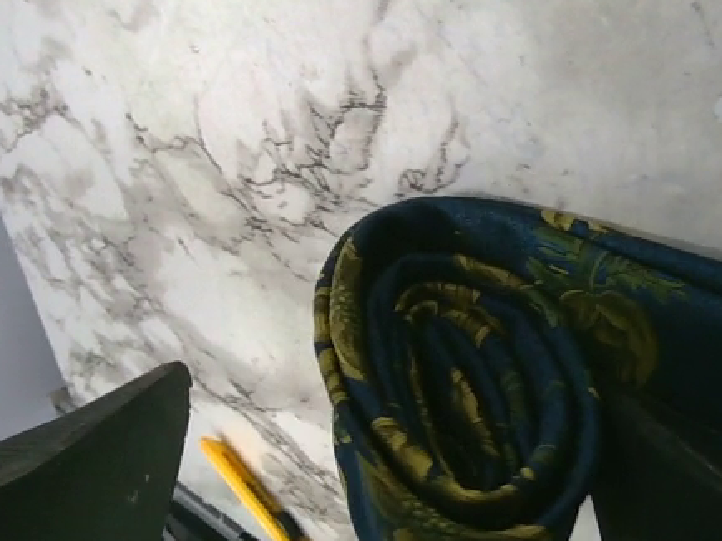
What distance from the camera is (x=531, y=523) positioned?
0.350ft

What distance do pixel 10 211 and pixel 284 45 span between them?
341 mm

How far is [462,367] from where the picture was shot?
13.8 centimetres

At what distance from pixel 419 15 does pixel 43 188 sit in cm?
30.3

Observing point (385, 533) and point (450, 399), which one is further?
point (450, 399)

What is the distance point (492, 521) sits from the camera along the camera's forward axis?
0.106 meters

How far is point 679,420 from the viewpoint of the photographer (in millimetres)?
103

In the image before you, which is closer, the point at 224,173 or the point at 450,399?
the point at 450,399

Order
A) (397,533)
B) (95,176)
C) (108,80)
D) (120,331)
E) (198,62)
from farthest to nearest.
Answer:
(120,331)
(95,176)
(108,80)
(198,62)
(397,533)

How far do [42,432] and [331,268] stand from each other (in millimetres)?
66

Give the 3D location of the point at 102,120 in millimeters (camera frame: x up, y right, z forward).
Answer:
(65, -112, 293)

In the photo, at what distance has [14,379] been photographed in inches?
21.25

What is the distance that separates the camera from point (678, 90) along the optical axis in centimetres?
11.2

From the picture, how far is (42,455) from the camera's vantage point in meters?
0.095

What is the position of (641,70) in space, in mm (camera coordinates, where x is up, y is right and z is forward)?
(36, 51, 115)

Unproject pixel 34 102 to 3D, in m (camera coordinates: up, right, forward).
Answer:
(0.085, -0.165, 0.345)

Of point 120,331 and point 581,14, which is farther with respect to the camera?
point 120,331

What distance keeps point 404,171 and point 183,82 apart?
0.104 meters

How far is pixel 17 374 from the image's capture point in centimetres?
54.1

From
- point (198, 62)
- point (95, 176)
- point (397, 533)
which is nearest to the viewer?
point (397, 533)

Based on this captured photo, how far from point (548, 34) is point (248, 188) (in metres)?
0.126

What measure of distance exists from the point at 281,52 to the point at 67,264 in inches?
10.74

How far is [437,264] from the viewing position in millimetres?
148
